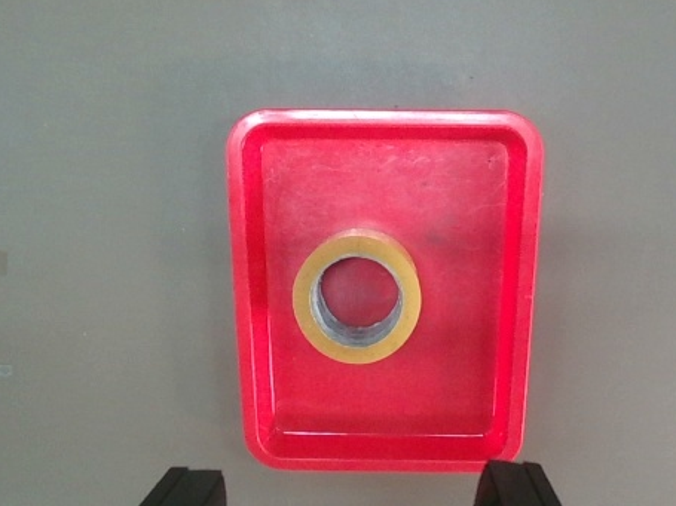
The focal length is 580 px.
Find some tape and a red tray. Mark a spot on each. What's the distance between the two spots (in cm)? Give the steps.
Tape: at (352, 345), depth ≈ 50.7 cm
Red tray: at (428, 189), depth ≈ 51.3 cm
Offset across the image ≈ 15.4 cm
Depth offset = 51.3 − 50.7 = 0.6 cm
Total distance = √(offset across the image² + depth offset²) = √(15.4² + 0.6²) = 15.4 cm
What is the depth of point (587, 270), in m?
0.53
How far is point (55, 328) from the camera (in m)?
0.55
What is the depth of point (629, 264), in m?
0.53
